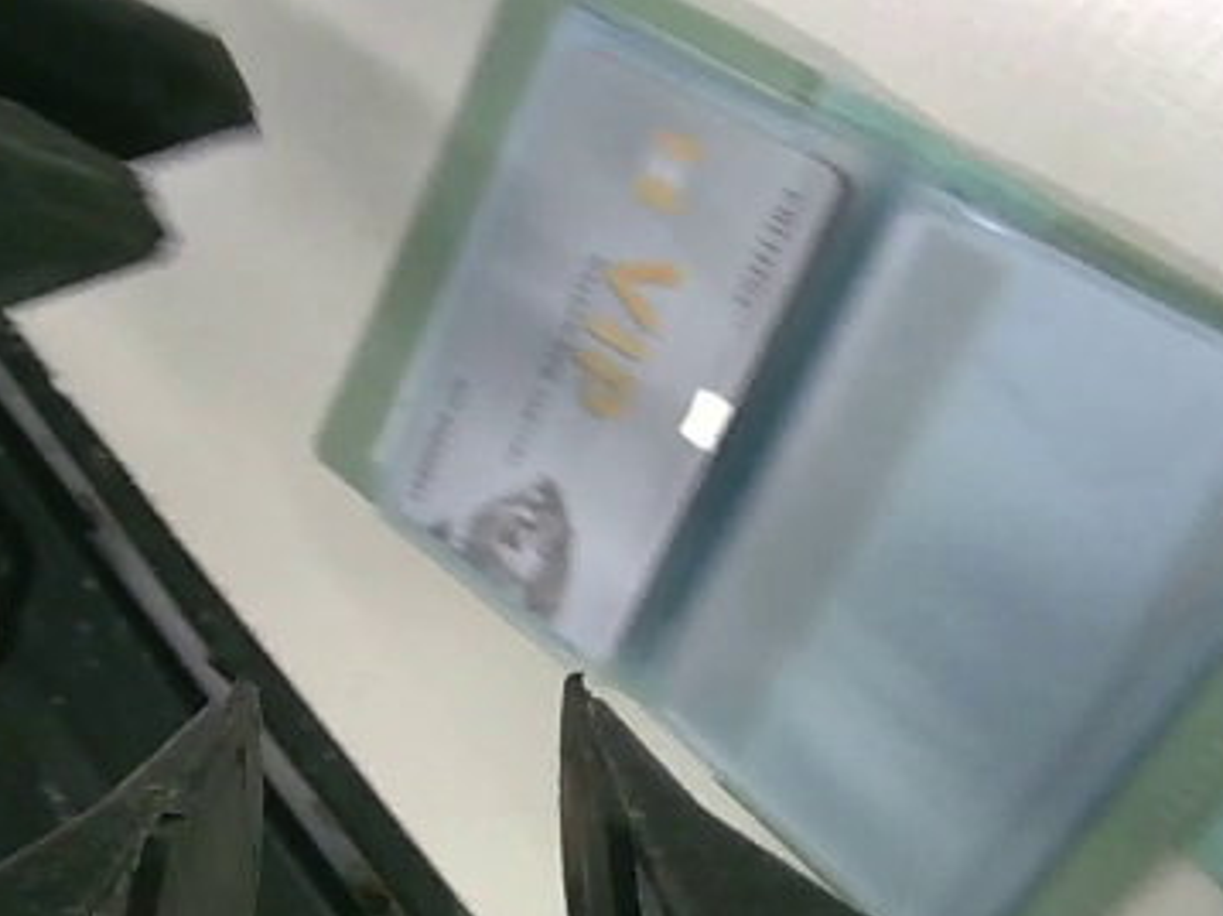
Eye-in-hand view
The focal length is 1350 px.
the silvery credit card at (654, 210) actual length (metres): 0.092
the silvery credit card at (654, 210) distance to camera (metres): 0.219
